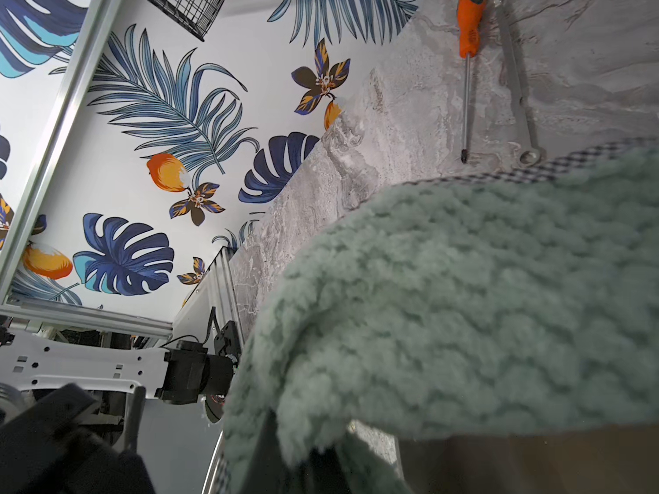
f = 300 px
### How much larger is the depth of the spot at pixel (61, 246) than that of the spot at pixel (449, 84)?
5.4 inches

### Calculate the distance from the spot at pixel (61, 246) to the spot at pixel (51, 290).
5.2 inches

### How far apart are the spot at pixel (257, 181) and the spot at pixel (57, 95) in real space, point to point?
14.4 inches

### What's the straight distance from the spot at pixel (484, 141) over to the spot at pixel (244, 243)?
19.5 inches

### please estimate depth for the spot at pixel (257, 181)
25.9 inches

### State how much farther from the camera the spot at pixel (51, 290) is than the spot at pixel (57, 95).
8.1 inches

### Of the two, the spot at pixel (484, 141) and the spot at pixel (244, 243), which one is farther back?
the spot at pixel (244, 243)

